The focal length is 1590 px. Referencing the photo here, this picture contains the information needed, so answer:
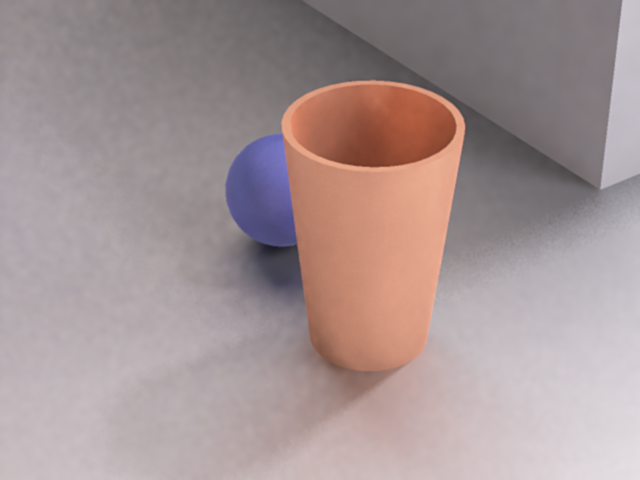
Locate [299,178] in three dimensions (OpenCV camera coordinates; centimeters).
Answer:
(-0.7, -2.2, 56.5)

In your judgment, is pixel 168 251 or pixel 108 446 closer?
pixel 108 446

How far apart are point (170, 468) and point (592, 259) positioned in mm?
212

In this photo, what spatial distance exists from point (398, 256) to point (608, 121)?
168 millimetres

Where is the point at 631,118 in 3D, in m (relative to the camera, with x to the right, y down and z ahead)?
(0.138, -0.054, 0.704)

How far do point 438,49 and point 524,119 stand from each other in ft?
0.218

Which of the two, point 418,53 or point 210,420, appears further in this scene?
point 418,53

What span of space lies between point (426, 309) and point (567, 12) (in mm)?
171

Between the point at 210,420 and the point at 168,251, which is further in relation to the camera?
the point at 168,251

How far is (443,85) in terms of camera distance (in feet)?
2.594

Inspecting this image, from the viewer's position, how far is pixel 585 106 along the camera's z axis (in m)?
0.705

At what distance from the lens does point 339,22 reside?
853 mm

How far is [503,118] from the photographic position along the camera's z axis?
758 mm

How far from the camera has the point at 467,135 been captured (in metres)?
0.755

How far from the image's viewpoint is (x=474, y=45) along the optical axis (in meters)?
0.759

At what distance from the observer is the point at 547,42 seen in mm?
712

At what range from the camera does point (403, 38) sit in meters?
0.807
